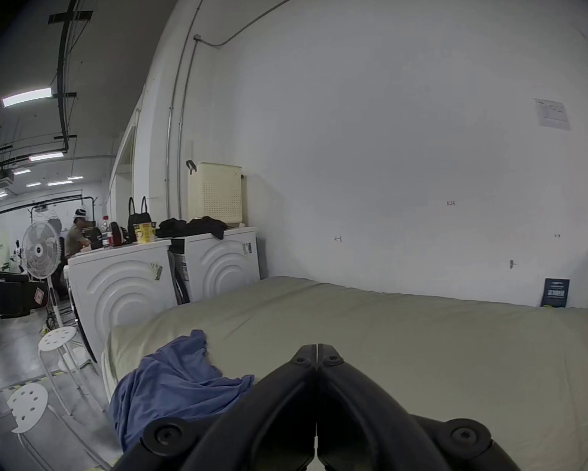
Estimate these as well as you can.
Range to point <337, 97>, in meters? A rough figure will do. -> Maybe 1.2 m.
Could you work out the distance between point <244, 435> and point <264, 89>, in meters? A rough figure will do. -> Looks like 2.0 m.
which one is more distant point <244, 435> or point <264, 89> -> Point <264, 89>.
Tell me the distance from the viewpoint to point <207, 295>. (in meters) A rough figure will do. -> Maybe 1.2 m.
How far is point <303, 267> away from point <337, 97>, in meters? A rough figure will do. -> Best guess: 1.2 m.
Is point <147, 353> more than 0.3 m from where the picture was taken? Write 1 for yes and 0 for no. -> 1
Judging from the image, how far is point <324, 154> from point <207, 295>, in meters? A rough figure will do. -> The distance is about 1.1 m.
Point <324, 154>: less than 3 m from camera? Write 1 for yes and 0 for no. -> 1
